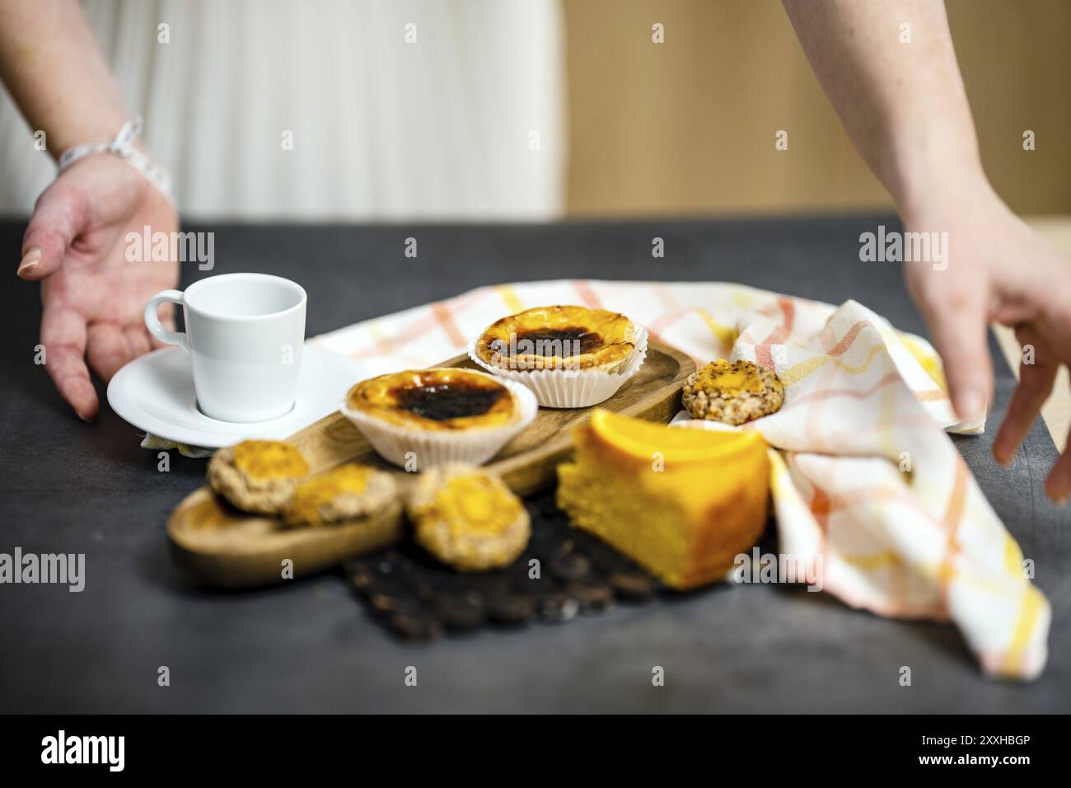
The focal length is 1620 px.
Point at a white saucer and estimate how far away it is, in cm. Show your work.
Position in the image: (177, 401)
Opposite edges: (108, 401), (365, 375)
Size in pixels = sqrt((365 - 108)^2 + (401 - 375)^2) = 258 px
Actual size ≈ 12.7 cm
Depth = focal length * actual size / size in pixels = 1620 * 12.7 / 258 = 79.7 cm
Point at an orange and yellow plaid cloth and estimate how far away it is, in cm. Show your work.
Position in the image: (818, 441)
Opposite edges: (357, 323), (1049, 612)
Size in pixels = sqrt((1049 - 357)^2 + (612 - 323)^2) = 750 px
Actual size ≈ 33.5 cm
Depth = focal length * actual size / size in pixels = 1620 * 33.5 / 750 = 72.4 cm
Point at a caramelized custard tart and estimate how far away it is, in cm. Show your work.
Position in the image: (436, 400)
Opposite edges: (346, 396), (515, 402)
Size in pixels = sqrt((515 - 346)^2 + (402 - 396)^2) = 169 px
Actual size ≈ 7.7 cm
Depth = focal length * actual size / size in pixels = 1620 * 7.7 / 169 = 73.8 cm
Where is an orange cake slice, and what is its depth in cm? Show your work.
Position in the image: (667, 494)
Opposite edges: (560, 466), (766, 518)
Size in pixels = sqrt((766 - 560)^2 + (518 - 466)^2) = 212 px
Actual size ≈ 9.0 cm
Depth = focal length * actual size / size in pixels = 1620 * 9.0 / 212 = 68.8 cm
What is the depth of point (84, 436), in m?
0.804
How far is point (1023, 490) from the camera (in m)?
0.759
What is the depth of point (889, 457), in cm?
71.3
